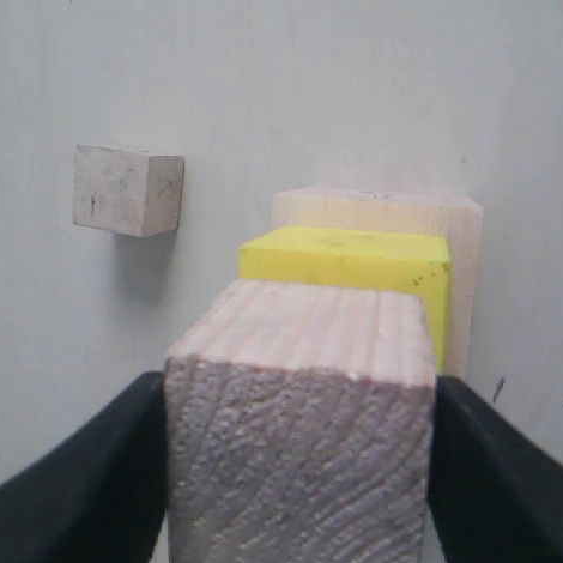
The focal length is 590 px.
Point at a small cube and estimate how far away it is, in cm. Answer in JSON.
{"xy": [302, 442], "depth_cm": 9.8}
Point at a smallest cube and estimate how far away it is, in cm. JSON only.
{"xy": [129, 189], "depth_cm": 28.2}
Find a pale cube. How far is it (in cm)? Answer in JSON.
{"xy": [460, 226], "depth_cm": 21.3}
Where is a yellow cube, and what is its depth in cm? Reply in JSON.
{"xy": [350, 270], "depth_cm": 16.2}
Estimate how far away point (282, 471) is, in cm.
8.0
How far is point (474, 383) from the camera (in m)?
0.298
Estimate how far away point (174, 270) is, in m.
0.325
